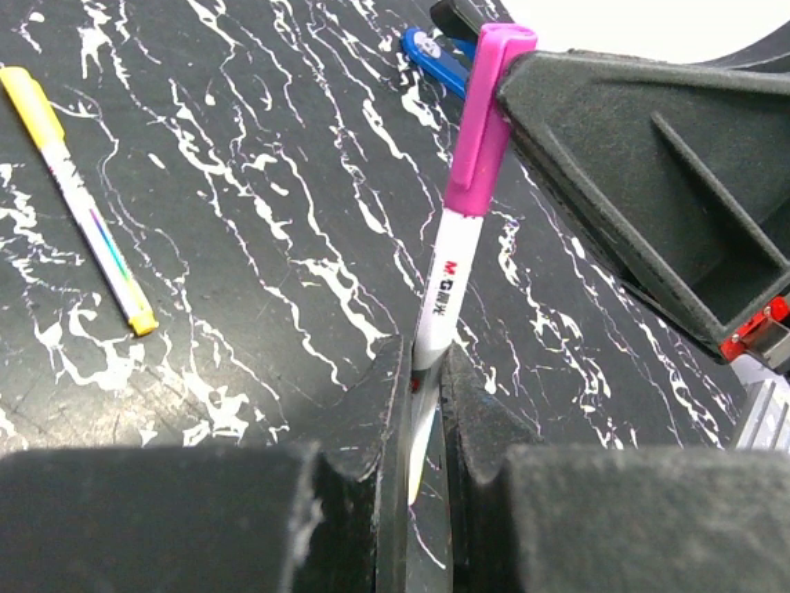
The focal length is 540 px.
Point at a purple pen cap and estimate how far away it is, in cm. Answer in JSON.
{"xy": [484, 137], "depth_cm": 11.8}
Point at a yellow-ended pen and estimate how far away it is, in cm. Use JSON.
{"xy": [25, 93], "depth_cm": 25.2}
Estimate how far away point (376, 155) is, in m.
0.393
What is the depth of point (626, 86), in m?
0.115
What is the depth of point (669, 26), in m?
0.567
